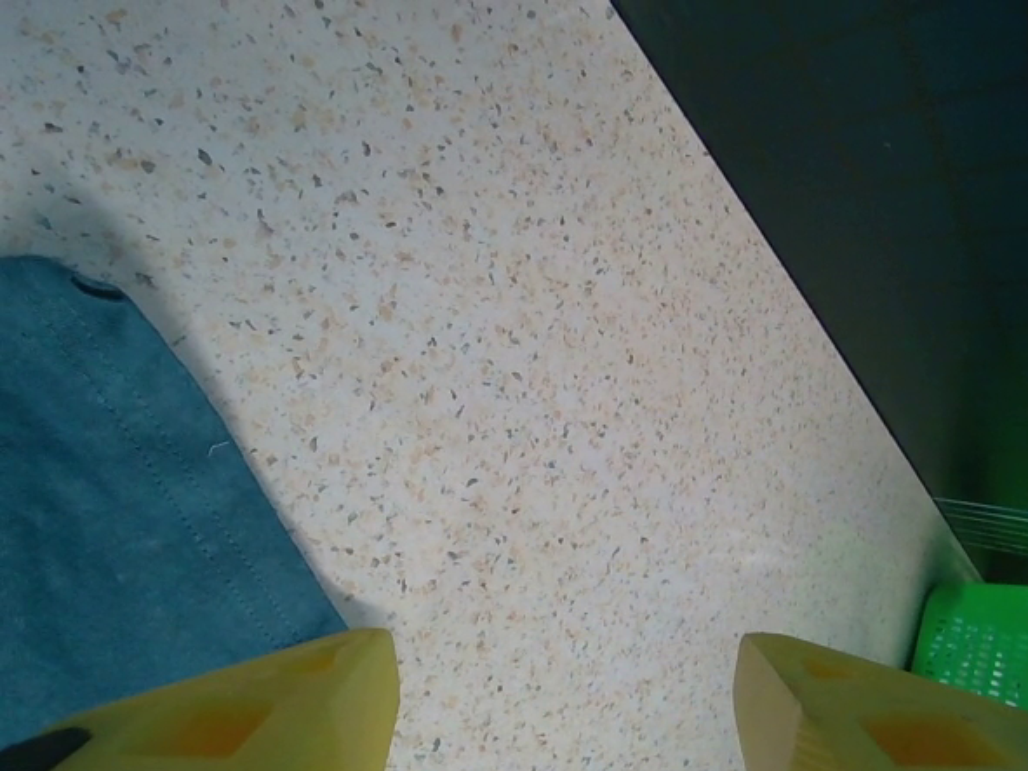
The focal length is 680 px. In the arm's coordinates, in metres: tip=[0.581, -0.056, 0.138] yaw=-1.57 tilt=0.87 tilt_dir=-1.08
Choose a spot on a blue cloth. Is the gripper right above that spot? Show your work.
Blue cloth: pixel (152, 569)
Where the gripper would land: (236, 513)
Offset right in the picture: about -0.020 m
Offset up in the picture: about -0.011 m
Picture right, in the arm's axes = (cos(yaw), sin(yaw)) = (cos(-1.57), sin(-1.57)) = (0.001, -1.000)
Picture up, in the arm's axes = (-sin(yaw), cos(yaw)) = (1.000, 0.001)
Move = offset right * picture right + offset up * picture up = -0.020 * (0.001, -1.000) + (-0.011) * (1.000, 0.001) = (-0.011, 0.020) m
Target = tip + move = (0.581, -0.056) + (-0.011, 0.020) = (0.570, -0.036) m
Length of the move = sqrt((-0.011)^2 + 0.020^2) = 0.023 m
Lined up (within 0.02 m)? 0.023 >= 0.02, so no
